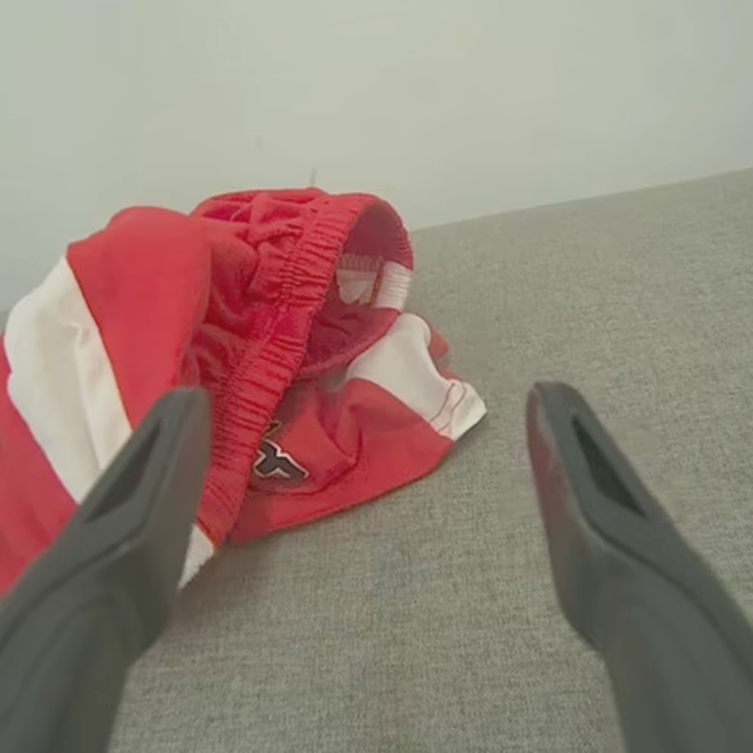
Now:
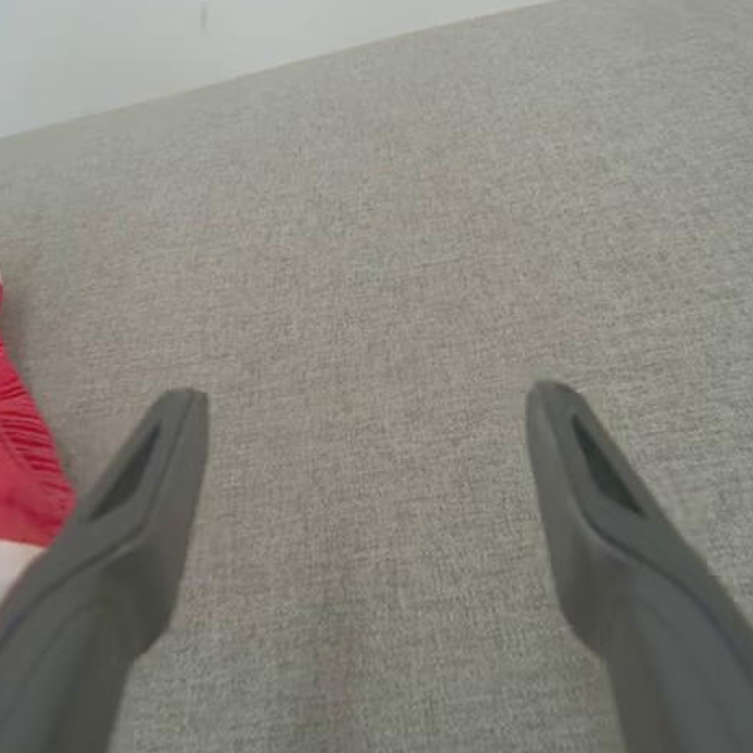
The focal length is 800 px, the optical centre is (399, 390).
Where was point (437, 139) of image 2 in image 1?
[555, 333]
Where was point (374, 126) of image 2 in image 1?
[493, 314]
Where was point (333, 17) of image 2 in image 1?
[434, 188]
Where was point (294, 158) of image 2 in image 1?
hidden
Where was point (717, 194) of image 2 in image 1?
out of view
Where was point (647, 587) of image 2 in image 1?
on the gripper
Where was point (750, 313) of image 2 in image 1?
out of view
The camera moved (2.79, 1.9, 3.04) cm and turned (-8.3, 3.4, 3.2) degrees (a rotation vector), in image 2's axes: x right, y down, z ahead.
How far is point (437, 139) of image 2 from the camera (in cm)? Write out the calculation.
In image 1: (555, 333)
Lens distortion: small
With the camera's turn undone = (555, 333) rotated by (8.3, -3.4, -3.2) degrees = (502, 208)
Shift in y = 208 - 139 = 69 px
Pixels from centre = 208 - 390 = -182 px
Depth = (focal length * move down - pixels from centre * move ahead) / shift = (800 * 1.9 - (-182) * 3.04) / 69 = (1520 - (-553.28)) / 69 = 2073.28 / 69 = 30.0 cm
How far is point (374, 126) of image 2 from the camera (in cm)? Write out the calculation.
In image 1: (493, 314)
Lens distortion: small
With the camera's turn undone = (493, 314) rotated by (8.3, -3.4, -3.2) degrees = (439, 191)
Shift in x = 439 - 374 = 65 px
Pixels from centre = 439 - 399 = 40 px
Depth = (focal length * move right - pixels from centre * move ahead) / shift = (800 * 2.79 - 40 * 3.04) / 65 = (2232 - 121.6) / 65 = 2110.4 / 65 = 32.5 cm
